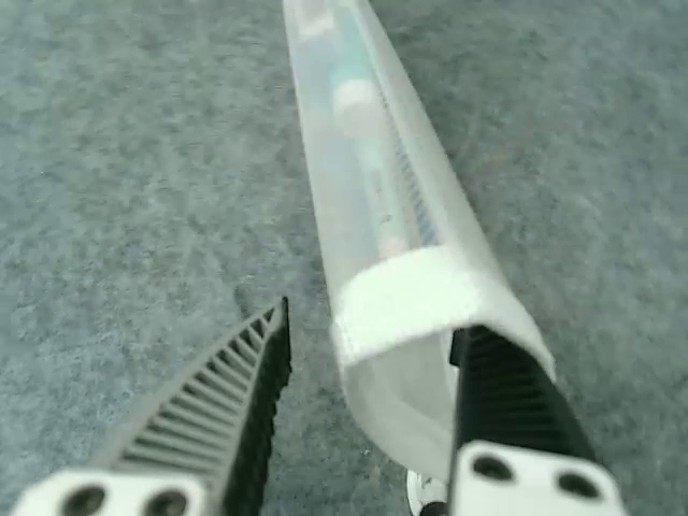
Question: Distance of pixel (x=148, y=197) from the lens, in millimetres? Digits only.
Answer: 259

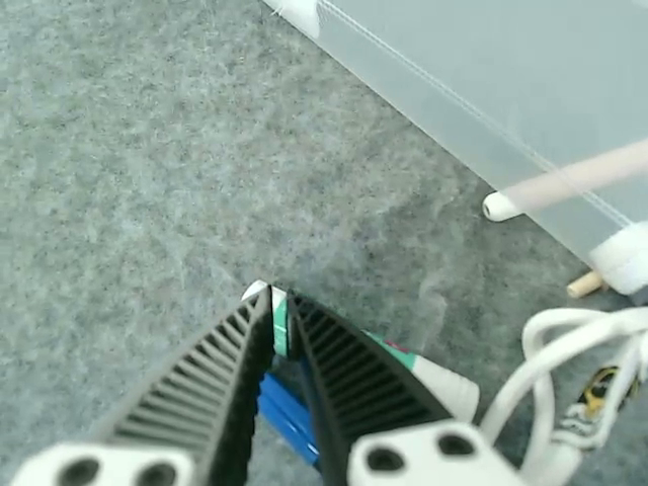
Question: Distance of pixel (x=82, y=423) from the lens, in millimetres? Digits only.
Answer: 154

